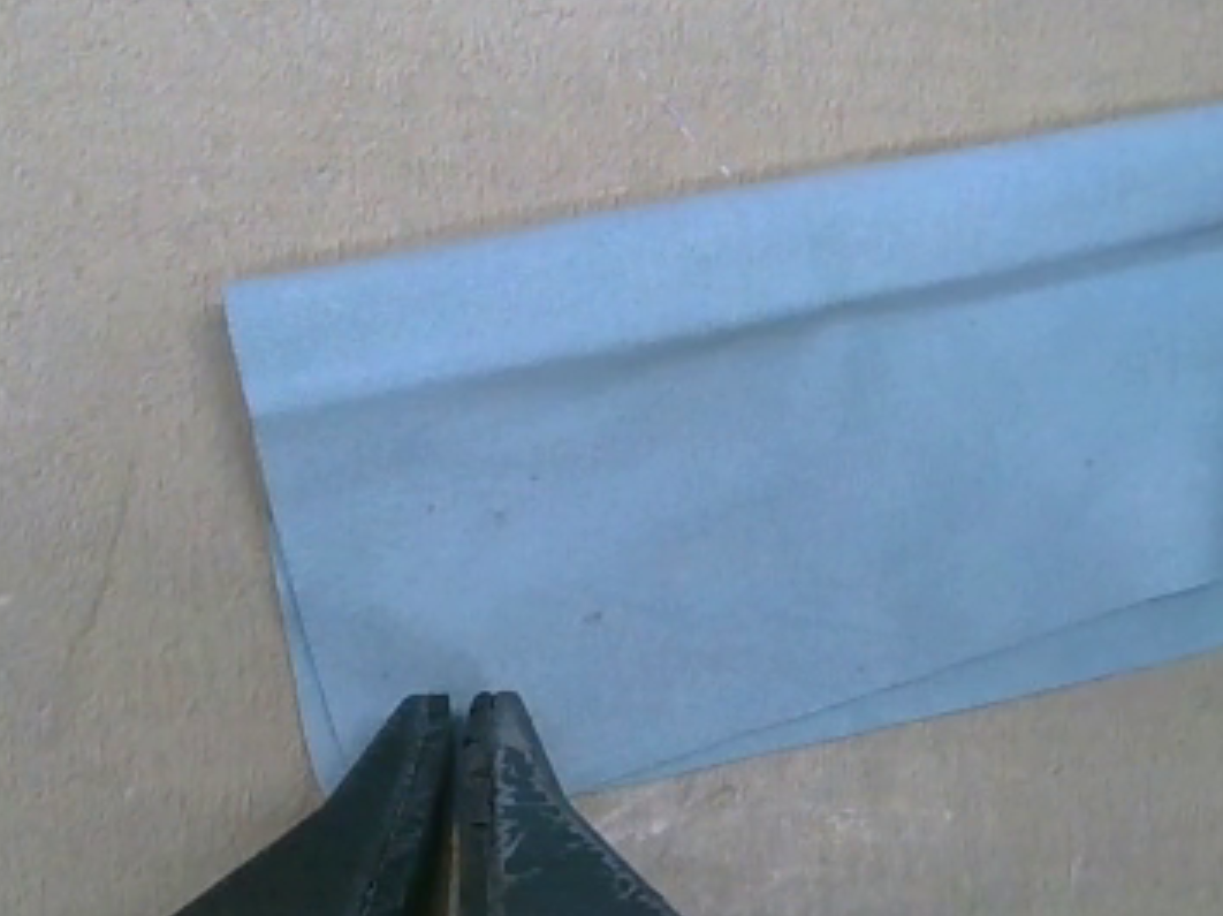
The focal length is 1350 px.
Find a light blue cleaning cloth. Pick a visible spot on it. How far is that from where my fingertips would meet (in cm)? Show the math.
Where the fingertips would meet: at (460, 725), depth ≈ 14.8 cm
Light blue cleaning cloth: at (737, 471), depth ≈ 15.9 cm
Forward = object depth - fingertip depth = 15.9 - 14.8 = 1.1 cm
Right of the fingertips ≈ 3.2 cm
Down from the fingertips ≈ -2.8 cm
Distance = √(forward² + right² + down²) = √(1.1² + 3.2² + (-2.8)²) = 4.4 cm
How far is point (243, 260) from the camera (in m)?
0.147
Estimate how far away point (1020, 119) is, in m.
0.168
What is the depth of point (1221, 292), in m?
0.174
